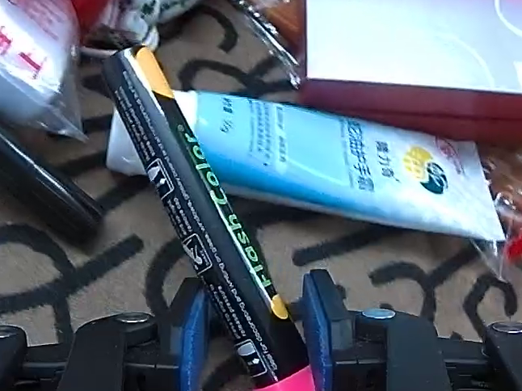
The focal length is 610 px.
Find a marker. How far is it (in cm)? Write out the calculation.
Location: (233, 271)
Edge pixels: (197, 274), (255, 244)
Apparent span = √((255 - 197)² + (274 - 244)²) = 65 px
Real span ≈ 1.5 cm
Depth = focal length × real span / apparent span = 610 × 1.5 / 65 = 14.1 cm
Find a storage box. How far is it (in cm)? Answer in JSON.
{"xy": [430, 27], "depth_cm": 20.6}
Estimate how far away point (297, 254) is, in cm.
19.2
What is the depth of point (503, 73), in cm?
19.8
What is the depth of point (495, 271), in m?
0.215
